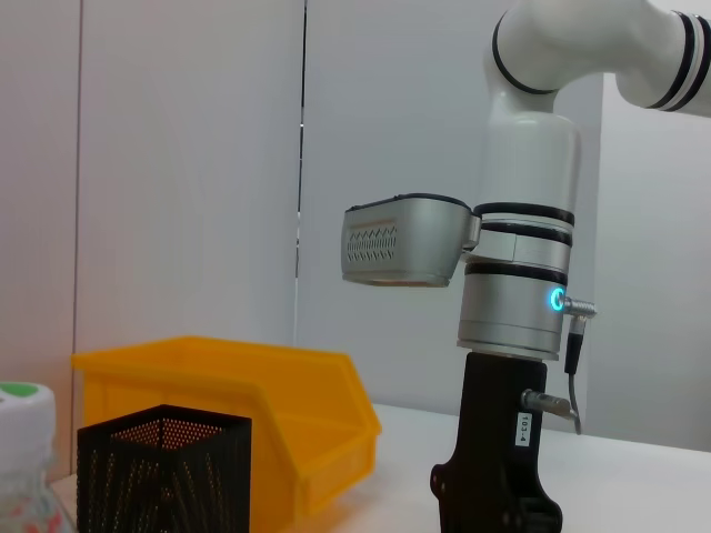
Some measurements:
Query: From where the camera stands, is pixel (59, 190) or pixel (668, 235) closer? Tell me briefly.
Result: Pixel (59, 190) is nearer the lens.
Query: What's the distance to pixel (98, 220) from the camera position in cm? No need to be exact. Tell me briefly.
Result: I'd say 62 centimetres.
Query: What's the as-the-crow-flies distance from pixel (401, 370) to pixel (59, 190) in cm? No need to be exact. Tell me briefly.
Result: Somewhere around 50 centimetres.
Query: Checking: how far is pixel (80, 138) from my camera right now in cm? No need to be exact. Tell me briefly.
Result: Maybe 60 centimetres.
